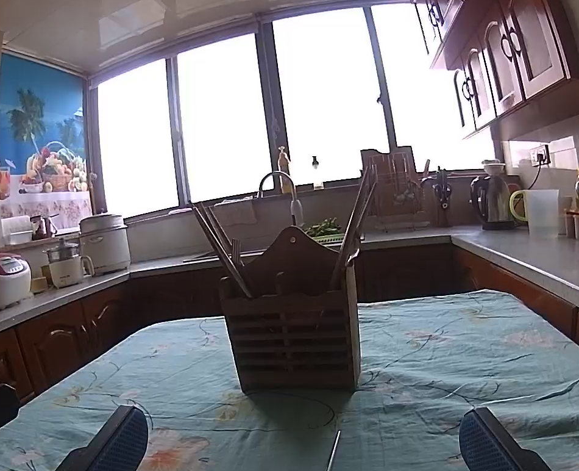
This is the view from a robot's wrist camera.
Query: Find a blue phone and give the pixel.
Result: not visible
Query: does the cloth at (415, 368) sit closer to the lens than the surface at (503, 212) does
Yes or no?
Result: yes
Query: At which pixel can you see the slatted wooden utensil holder, and how far away, in feet?
Result: (296, 335), 1.2 ft
Query: What depth would a depth sensor at the camera report for the surface at (38, 307)?
Result: 3.3 ft
Query: Which has the larger distance to the camera, the surface at (39, 161) or the surface at (8, 299)?
Result: the surface at (39, 161)
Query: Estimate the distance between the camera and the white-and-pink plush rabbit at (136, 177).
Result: not in this picture
Query: Can you see the kettle? Yes or no?
Result: yes
